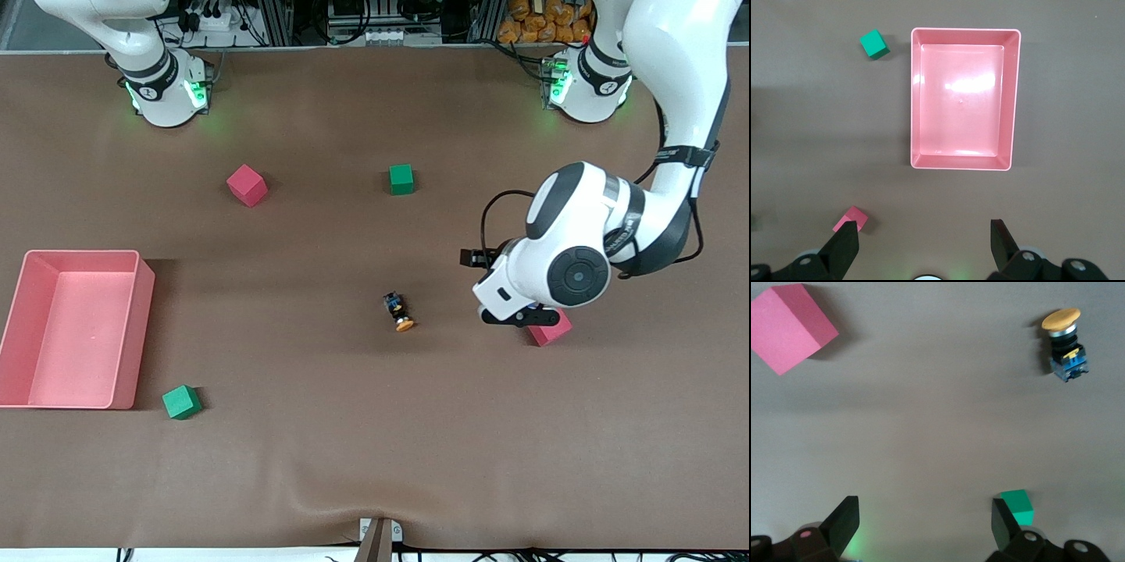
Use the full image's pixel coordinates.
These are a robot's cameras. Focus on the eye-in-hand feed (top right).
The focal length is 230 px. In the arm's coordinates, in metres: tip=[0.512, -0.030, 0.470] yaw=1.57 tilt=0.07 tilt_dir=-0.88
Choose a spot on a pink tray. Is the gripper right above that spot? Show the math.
Pink tray: pixel (917, 105)
Spot straight below the gripper: (942, 135)
Gap right in the image ≈ -0.064 m
Gap up in the image ≈ 0.084 m
Image right, in the arm's axes = (cos(yaw), sin(yaw)) = (cos(1.57), sin(1.57)) = (0.001, 1.000)
Image up, in the arm's axes = (-sin(yaw), cos(yaw)) = (-1.000, 0.001)
Move = gap right × image right + gap up × image up = -0.064 × (0.001, 1.000) + 0.084 × (-1.000, 0.001) = (-0.084, -0.064) m
New position = tip + move = (0.512, -0.030) + (-0.084, -0.064) = (0.428, -0.094) m
Distance to move = √((-0.084)² + (-0.064)²) = 0.106 m
Lined up (within 0.02 m)? 0.106 ≥ 0.02, so no
